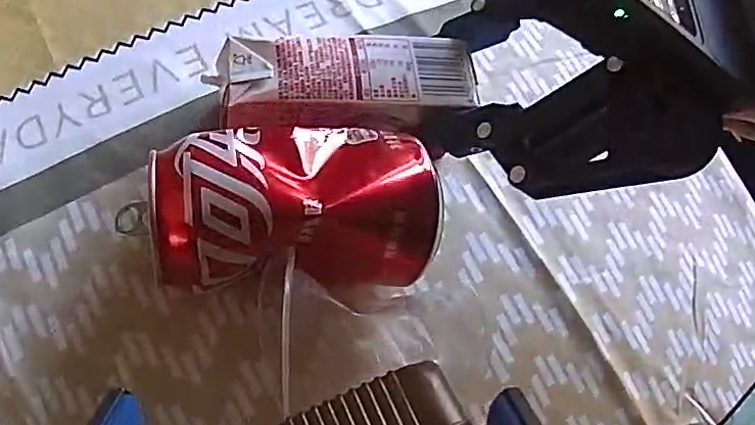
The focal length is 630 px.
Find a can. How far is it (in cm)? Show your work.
Position in the image: (356, 199)
Edge pixels: (149, 210), (440, 204)
Apparent size = sqrt((440 - 149)^2 + (210 - 204)^2) = 291 px
Physical size ≈ 10.5 cm
Distance = focal length * physical size / apparent size = 630 * 10.5 / 291 = 22.7 cm
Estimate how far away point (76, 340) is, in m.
0.26
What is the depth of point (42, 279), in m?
0.26
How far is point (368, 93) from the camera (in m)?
0.26
